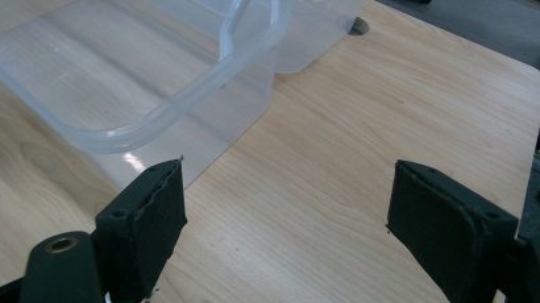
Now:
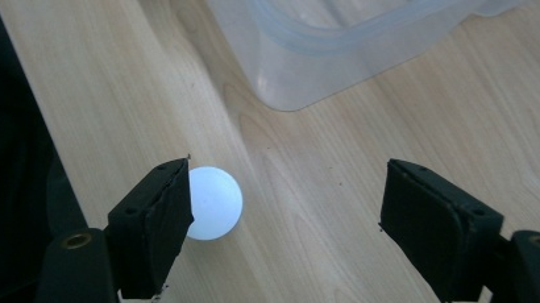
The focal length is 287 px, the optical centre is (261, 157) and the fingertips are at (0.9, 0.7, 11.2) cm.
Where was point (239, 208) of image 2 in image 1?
out of view
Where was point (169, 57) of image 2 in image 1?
[30, 203]
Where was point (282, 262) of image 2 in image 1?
out of view
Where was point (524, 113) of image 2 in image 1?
[361, 126]
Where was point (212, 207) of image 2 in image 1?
out of view
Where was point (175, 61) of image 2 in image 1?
[38, 204]
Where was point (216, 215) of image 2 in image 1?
out of view
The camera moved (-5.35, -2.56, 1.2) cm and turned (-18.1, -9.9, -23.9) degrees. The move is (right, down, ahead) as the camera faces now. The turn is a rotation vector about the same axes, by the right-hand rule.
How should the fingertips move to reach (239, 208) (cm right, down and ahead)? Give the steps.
Match in image 1: out of view, so can't triangulate
Depth ≈ 15.7 cm
Right of the camera = (x - centre x) * depth / focal length = (239 - 261) * 15.7 / 287 = -1.2 cm
Down from the camera = (y - centre y) * depth / focal length = (208 - 157) * 15.7 / 287 = 2.8 cm
From the fingertips = (right, down, depth) - fingertips = (-1.2, 2.8, 15.7) - (0.9, 0.7, 11.2) = (-2.1, 2.1, 4.5) cm
Between the fingers? no
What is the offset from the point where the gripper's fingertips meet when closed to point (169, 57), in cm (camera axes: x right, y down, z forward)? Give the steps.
Match in image 1: (30, 203)
Lens distortion: small
With the camera's turn undone = (30, 203) rotated by (18.1, 9.9, 23.9) degrees = (112, 32)
Shift in x = 112 - 169 = -57 px
Pixels from centre = 112 - 261 = -149 px
Depth = (focal length * move right - pixels from centre * move ahead) / shift = (287 * (-5.35) - (-149) * 1.2) / (-57) = (-1535.45 - (-178.8)) / (-57) = -1356.65 / (-57) = 23.8 cm
Right of the camera = (x - centre x) * depth / focal length = (169 - 261) * 23.8 / 287 = -7.6 cm
Down from the camera = (y - centre y) * depth / focal length = (57 - 157) * 23.8 / 287 = -8.3 cm
From the fingertips = (right, down, depth) - fingertips = (-7.6, -8.3, 23.8) - (0.9, 0.7, 11.2) = (-8.5, -9.0, 12.6) cm
Between the fingers? no
